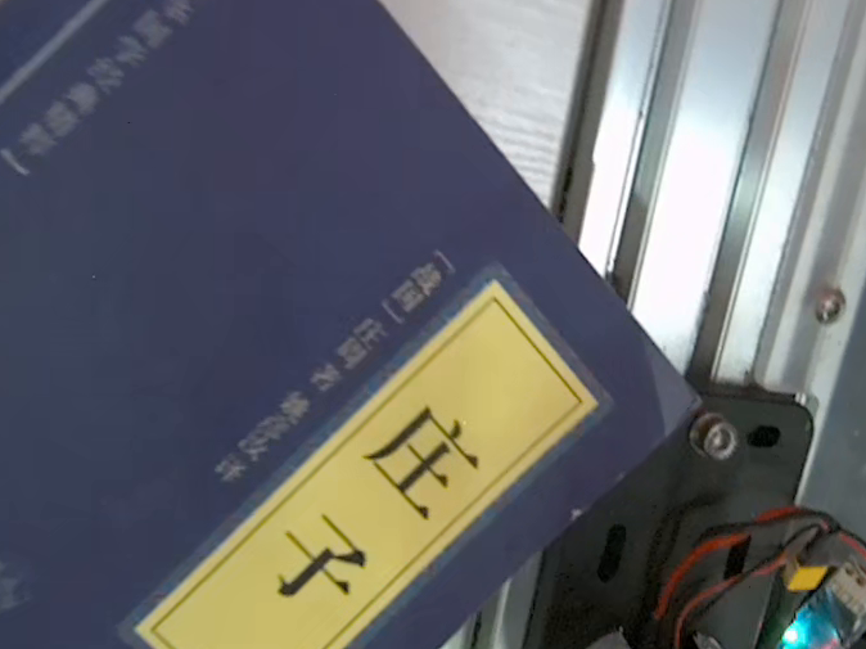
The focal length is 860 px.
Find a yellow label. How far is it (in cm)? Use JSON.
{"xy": [486, 401], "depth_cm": 17.6}
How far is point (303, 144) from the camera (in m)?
0.163
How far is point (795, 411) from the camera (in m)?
0.243
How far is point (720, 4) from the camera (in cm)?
21.2
